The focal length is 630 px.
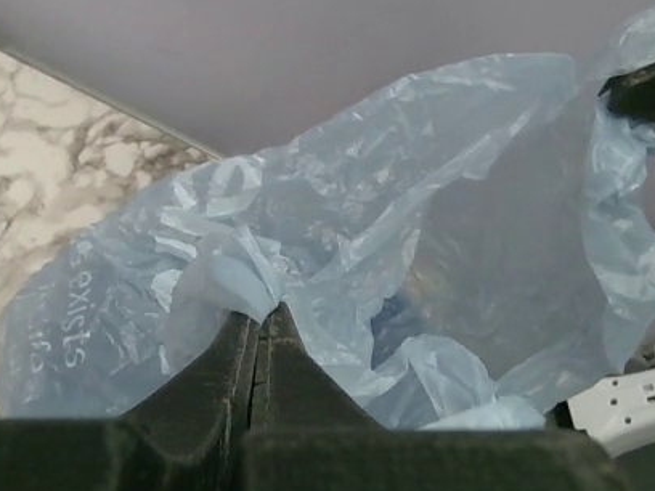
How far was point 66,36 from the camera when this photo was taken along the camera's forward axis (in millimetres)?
779

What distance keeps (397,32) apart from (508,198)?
48.6 centimetres

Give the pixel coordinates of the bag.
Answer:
(414,230)

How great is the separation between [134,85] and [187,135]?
0.307 feet

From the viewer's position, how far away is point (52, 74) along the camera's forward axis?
0.780 meters

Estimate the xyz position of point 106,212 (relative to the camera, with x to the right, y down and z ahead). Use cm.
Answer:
(-24.4, -3.6, 67.9)

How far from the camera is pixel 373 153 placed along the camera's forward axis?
0.234 m

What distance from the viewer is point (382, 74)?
2.357 ft

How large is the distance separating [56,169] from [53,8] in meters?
0.226

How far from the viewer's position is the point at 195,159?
78.3 cm

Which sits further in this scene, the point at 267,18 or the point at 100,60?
the point at 100,60

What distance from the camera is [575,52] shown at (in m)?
0.652

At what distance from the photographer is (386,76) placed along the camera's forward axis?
71.9 centimetres

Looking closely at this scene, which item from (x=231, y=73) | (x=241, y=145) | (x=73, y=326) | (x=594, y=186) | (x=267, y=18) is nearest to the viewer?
(x=73, y=326)

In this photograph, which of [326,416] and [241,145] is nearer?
[326,416]

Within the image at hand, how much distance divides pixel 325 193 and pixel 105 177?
1.809ft

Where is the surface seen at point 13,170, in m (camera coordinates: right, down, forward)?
(-0.342, -0.081, 0.661)

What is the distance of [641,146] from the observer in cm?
24.0
